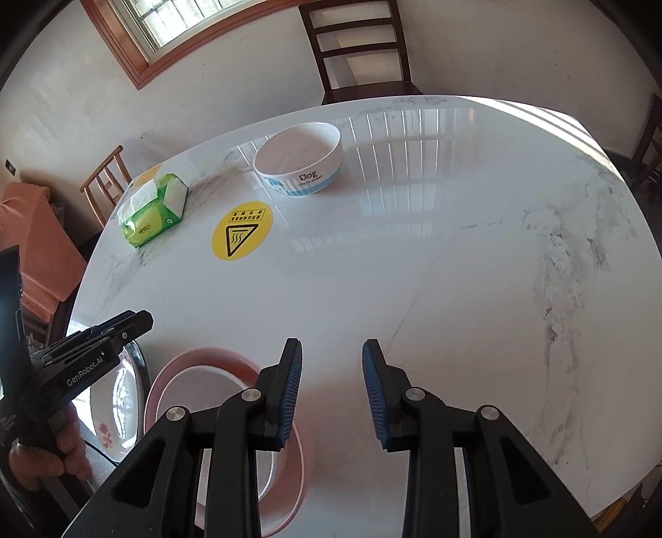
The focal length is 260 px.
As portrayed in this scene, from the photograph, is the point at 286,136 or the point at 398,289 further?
the point at 286,136

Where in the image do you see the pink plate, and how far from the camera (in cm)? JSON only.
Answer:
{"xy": [199, 357], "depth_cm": 17.0}

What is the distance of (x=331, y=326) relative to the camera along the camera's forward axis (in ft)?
0.781

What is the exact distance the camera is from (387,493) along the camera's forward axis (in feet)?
0.515

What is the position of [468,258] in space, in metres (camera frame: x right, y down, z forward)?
(0.141, -0.024, 0.230)

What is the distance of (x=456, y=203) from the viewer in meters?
0.261

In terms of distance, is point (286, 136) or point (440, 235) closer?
point (440, 235)

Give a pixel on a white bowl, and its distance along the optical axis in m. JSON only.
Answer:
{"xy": [195, 393], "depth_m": 0.163}

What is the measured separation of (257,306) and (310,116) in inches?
15.65

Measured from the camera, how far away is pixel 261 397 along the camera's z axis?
0.077 meters

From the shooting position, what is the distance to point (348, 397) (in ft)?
0.672

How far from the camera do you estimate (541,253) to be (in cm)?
20.6

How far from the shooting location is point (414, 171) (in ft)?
0.975

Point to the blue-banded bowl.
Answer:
[299, 164]

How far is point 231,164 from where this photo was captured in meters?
0.425

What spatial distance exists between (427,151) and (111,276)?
25.36 inches

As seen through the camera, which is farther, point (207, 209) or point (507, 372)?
point (207, 209)

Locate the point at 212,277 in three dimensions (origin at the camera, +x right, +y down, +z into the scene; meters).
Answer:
(-0.153, -0.006, 0.307)

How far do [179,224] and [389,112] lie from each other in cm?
42.5

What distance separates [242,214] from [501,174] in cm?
36.8
